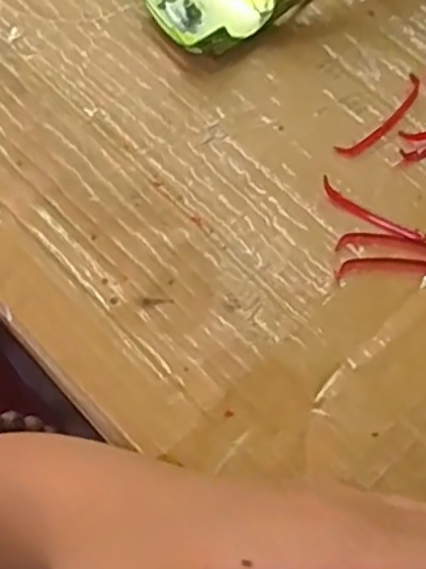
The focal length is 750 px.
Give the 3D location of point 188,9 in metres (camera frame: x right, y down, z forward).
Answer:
(-0.009, -0.109, 0.307)

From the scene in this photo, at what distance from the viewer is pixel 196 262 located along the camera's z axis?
0.27 metres

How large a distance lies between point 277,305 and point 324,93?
3.55 inches

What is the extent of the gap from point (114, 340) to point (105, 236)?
0.04 meters

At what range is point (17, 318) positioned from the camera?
10.55 inches

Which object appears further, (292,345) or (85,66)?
(85,66)

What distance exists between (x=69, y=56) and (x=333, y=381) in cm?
16.9

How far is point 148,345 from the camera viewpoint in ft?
0.84

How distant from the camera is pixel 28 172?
289 mm

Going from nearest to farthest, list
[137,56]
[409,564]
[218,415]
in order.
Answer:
[409,564] → [218,415] → [137,56]

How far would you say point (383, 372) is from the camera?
247 mm

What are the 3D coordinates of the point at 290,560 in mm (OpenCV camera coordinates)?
(17, 60, 157)

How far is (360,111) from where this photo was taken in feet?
0.94

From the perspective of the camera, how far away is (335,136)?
284 millimetres

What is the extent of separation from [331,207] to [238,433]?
0.292 feet

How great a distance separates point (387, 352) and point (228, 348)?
5.4 cm

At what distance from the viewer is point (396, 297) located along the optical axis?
0.26m

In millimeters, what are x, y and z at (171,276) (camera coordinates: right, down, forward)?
(-14, -3, 267)

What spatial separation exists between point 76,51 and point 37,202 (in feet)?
0.23

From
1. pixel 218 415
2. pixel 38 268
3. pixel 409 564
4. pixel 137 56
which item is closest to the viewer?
pixel 409 564

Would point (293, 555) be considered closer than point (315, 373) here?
Yes

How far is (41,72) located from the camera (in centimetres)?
30.7

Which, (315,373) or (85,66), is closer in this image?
(315,373)
